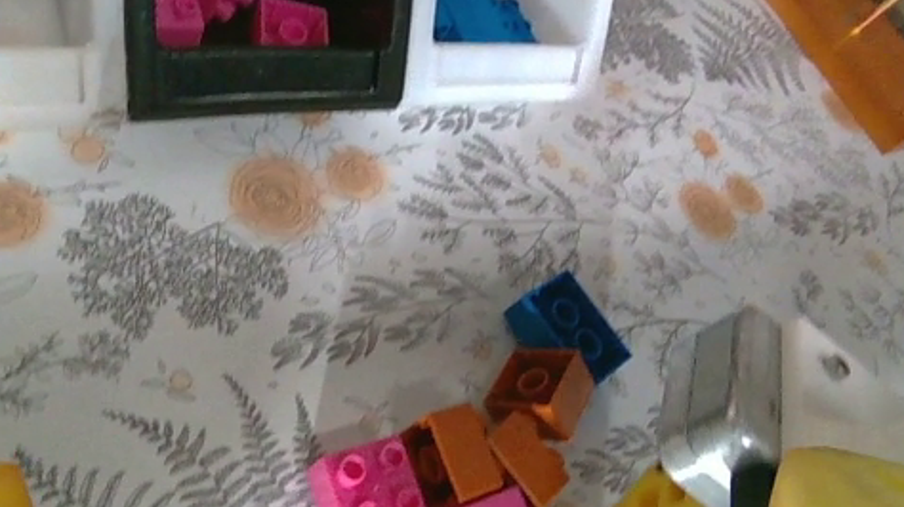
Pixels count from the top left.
Gripper stays still; the blue brick at (555, 315) moves. Left or right in the image to align?

left

Vertically in the image, from the orange-brown brick at (542, 382) to the orange brick at (534, 464): up or down?

down

To put the blue brick at (555, 315) where the pink brick at (365, 486) is, should it go right or left in the photo?

left

In the camera's frame, what displacement brings the orange-brown brick at (542, 382) to where the pink brick at (365, 486) is? Give left/right, up/down and forward/back. Answer in millimeters. Positive means right and up and forward.

-71, -25, -50

Ignoring left and right, is the blue brick at (555, 315) up or down from the orange brick at (534, 464) in the picture?

up

left or right: which way does the orange brick at (534, 464) go to reach the pink brick at (365, 486)?

left

